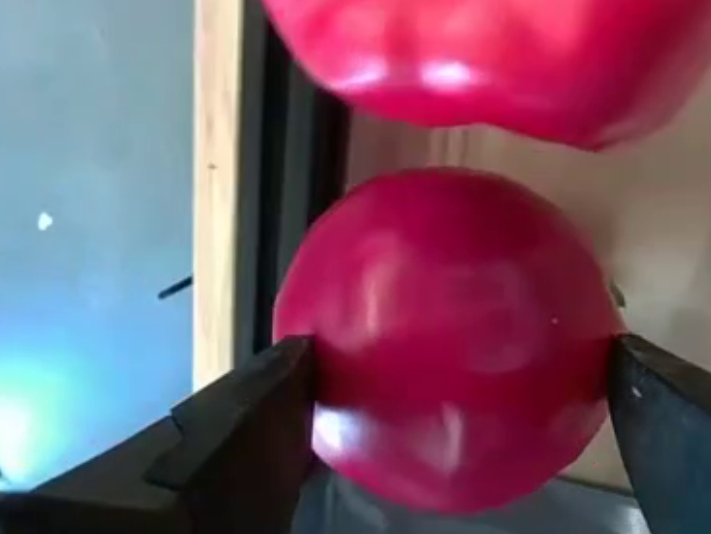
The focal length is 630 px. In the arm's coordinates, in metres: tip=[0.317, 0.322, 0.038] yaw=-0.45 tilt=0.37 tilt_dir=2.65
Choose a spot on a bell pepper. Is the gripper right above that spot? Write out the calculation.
Bell pepper: pixel (495, 12)
Where the gripper would land: (470, 368)
Gap right in the picture ≈ 0.008 m
Gap up in the picture ≈ 0.056 m
Picture right, in the arm's axes = (cos(yaw), sin(yaw)) = (cos(-0.45), sin(-0.45)) = (0.900, -0.435)
Picture up, in the arm's axes = (-sin(yaw), cos(yaw)) = (0.435, 0.900)
Move = gap right * picture right + gap up * picture up = 0.008 * (0.900, -0.435) + 0.056 * (0.435, 0.900) = (0.032, 0.047) m
New position = tip + move = (0.317, 0.322) + (0.032, 0.047) = (0.349, 0.369) m
Distance to move = sqrt(0.032^2 + 0.047^2) = 0.057 m
Lined up (within 0.02 m)? 0.057 >= 0.02, so no
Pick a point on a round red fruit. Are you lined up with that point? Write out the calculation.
Round red fruit: pixel (453, 335)
Where the gripper would land: (470, 368)
Gap right in the picture ≈ 0.000 m
Gap up in the picture ≈ 0.011 m
Picture right, in the arm's axes = (cos(yaw), sin(yaw)) = (cos(-0.45), sin(-0.45)) = (0.900, -0.435)
Picture up, in the arm's axes = (-sin(yaw), cos(yaw)) = (0.435, 0.900)
Move = gap right * picture right + gap up * picture up = 0.000 * (0.900, -0.435) + 0.011 * (0.435, 0.900) = (0.005, 0.010) m
New position = tip + move = (0.317, 0.322) + (0.005, 0.010) = (0.322, 0.332) m
Distance to move = sqrt(0.005^2 + 0.010^2) = 0.011 m
Lined up (within 0.02 m)? 0.011 < 0.02, so yes
